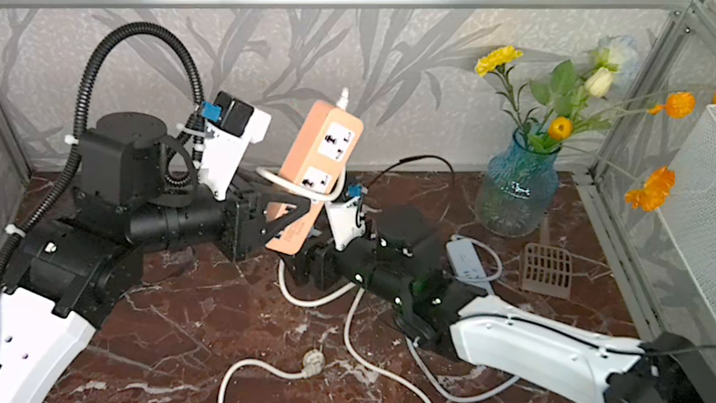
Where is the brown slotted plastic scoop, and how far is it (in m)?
(548, 267), 1.051 m
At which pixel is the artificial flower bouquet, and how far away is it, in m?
(549, 114), 1.025 m
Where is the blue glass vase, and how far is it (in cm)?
(516, 192), 104.8 cm
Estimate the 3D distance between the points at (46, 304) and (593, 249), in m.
1.005
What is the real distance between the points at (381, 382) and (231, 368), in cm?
24.4
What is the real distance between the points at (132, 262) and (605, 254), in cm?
95.4
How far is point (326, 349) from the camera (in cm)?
98.1
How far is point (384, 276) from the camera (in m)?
0.711
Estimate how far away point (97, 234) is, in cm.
50.2
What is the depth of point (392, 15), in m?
1.016
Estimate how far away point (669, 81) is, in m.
1.064
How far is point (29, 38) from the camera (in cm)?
103.8
